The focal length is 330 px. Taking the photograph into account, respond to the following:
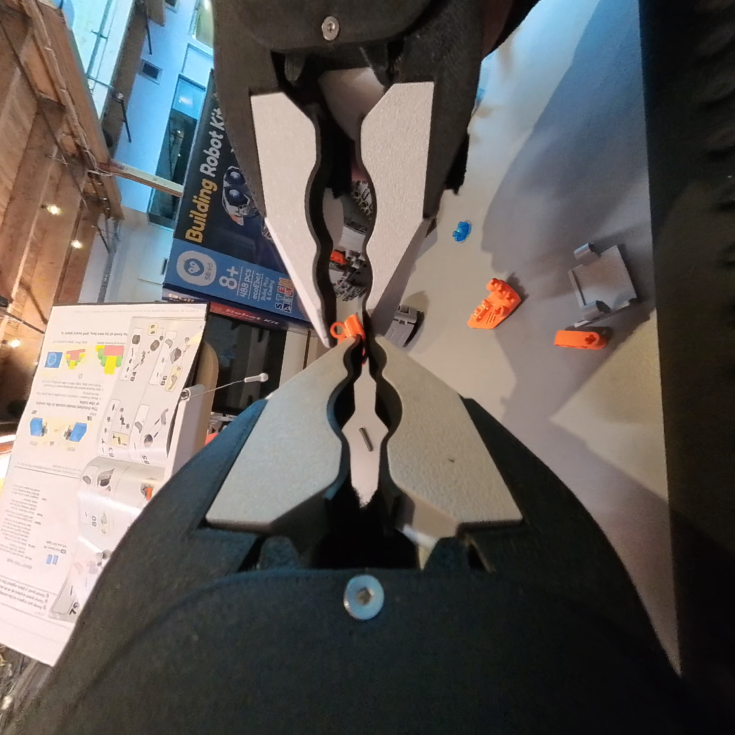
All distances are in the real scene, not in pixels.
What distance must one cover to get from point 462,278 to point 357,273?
0.142m

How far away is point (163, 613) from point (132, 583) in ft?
0.037

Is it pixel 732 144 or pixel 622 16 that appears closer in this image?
pixel 732 144

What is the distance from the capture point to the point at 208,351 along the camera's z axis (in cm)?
40.7

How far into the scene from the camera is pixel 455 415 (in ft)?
0.292

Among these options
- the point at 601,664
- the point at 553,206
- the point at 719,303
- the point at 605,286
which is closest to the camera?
the point at 601,664

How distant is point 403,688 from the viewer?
41 millimetres

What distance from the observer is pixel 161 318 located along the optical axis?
0.425 metres

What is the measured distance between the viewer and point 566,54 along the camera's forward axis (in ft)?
0.696

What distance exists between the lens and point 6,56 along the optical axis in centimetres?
360.6

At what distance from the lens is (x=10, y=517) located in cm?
42.8

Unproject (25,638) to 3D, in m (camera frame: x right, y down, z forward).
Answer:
(-0.405, 0.320, 0.383)

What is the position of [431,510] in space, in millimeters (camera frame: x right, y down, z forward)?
(13, 29, 65)

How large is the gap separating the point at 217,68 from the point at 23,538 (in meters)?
0.586

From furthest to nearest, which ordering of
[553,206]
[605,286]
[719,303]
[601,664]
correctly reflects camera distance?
[553,206], [605,286], [719,303], [601,664]

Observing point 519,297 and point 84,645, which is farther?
point 519,297

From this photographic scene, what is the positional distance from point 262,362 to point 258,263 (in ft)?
3.990

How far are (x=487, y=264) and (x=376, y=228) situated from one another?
142 mm

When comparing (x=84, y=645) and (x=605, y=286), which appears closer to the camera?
(x=84, y=645)

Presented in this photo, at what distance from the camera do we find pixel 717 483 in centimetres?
10.8

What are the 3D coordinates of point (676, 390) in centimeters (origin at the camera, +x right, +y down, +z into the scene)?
(11.6, 0.8, 12.3)

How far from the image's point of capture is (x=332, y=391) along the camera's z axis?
0.098 metres

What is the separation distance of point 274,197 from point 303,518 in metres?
0.122
